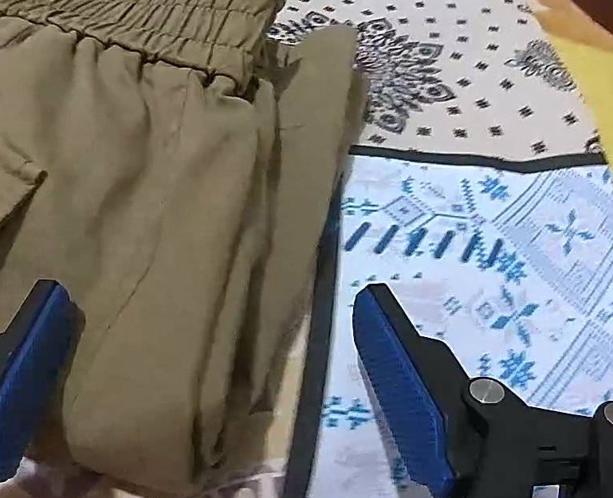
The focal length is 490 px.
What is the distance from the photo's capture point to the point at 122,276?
0.12 metres

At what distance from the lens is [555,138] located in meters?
0.20

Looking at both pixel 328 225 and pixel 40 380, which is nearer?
pixel 40 380

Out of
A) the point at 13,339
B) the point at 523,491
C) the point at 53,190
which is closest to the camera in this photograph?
the point at 523,491

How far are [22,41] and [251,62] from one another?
9.5 centimetres

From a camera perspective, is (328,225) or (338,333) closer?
(338,333)

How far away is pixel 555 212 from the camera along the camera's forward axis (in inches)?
7.18

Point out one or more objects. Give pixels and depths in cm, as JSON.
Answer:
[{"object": "bed", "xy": [504, 199], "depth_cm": 18.5}]

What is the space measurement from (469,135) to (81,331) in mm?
175

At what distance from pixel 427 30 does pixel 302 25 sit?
7.3 centimetres

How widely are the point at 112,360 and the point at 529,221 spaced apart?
0.506ft

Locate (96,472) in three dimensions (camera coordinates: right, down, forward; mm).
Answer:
(-50, 60, 109)

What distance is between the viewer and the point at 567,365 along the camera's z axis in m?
0.14

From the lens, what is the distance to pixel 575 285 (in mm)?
163

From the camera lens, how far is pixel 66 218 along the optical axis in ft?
0.42

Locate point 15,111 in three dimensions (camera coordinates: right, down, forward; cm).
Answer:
(-9.7, -4.5, 14.0)

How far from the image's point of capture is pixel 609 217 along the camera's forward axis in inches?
6.89

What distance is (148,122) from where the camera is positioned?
153mm
